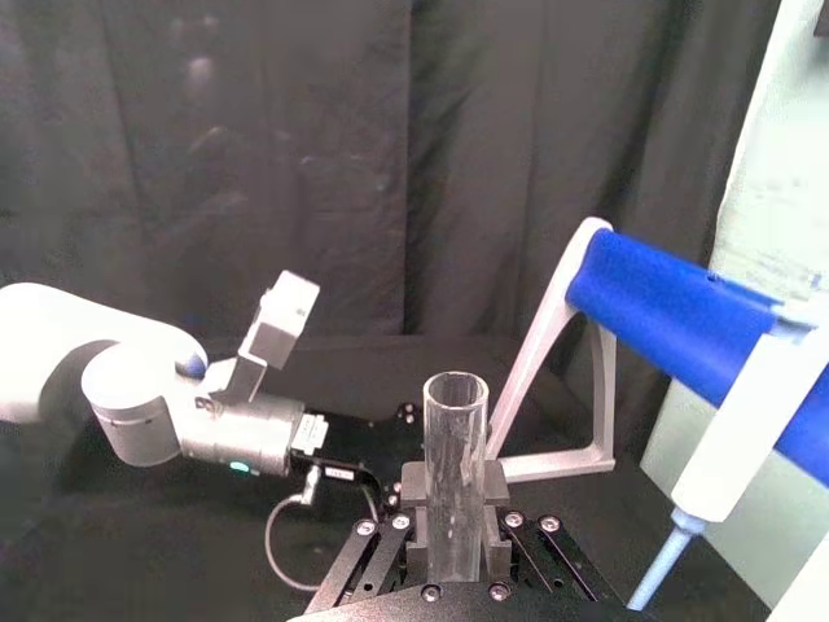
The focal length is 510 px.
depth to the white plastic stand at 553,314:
0.47 m
